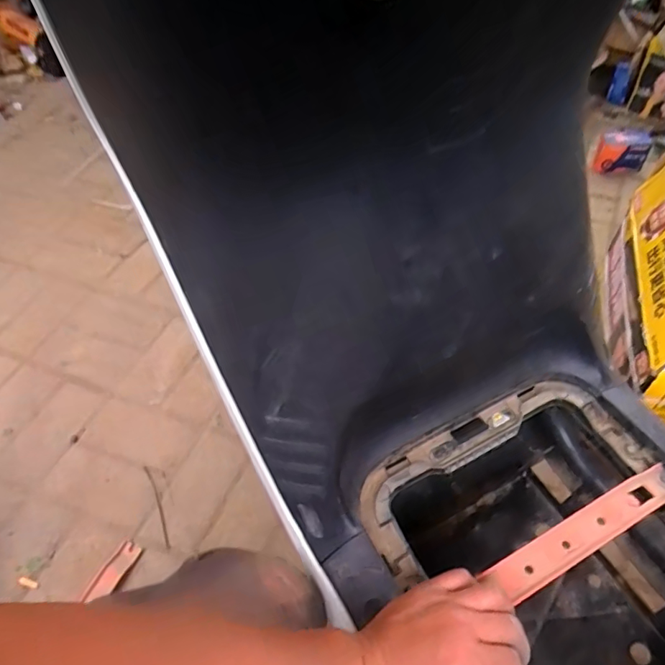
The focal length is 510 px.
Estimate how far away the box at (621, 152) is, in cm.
126.3
